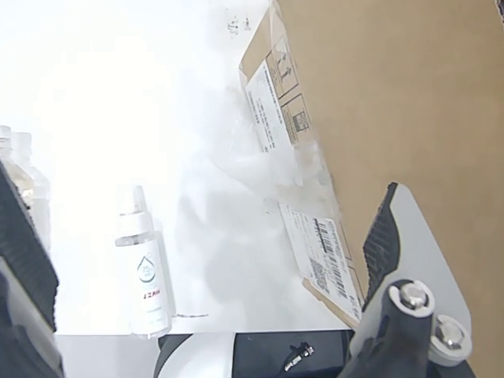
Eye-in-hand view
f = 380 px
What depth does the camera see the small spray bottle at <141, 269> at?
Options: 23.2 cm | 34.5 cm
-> 34.5 cm
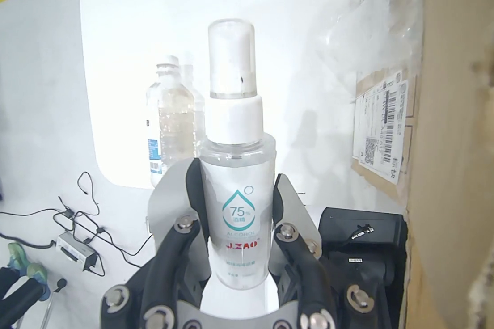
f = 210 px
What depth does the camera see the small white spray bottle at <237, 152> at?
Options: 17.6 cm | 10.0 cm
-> 10.0 cm
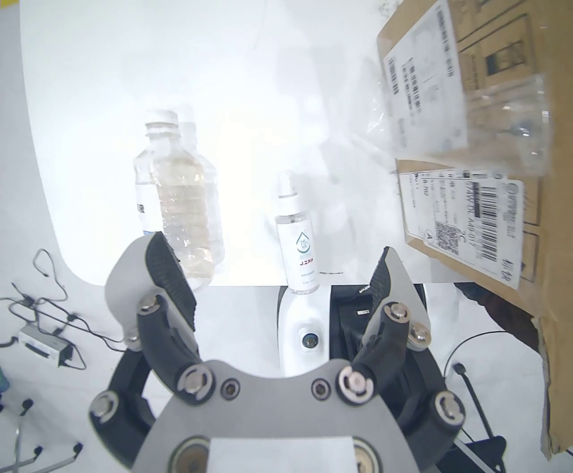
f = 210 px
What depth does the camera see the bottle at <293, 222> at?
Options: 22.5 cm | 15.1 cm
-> 22.5 cm
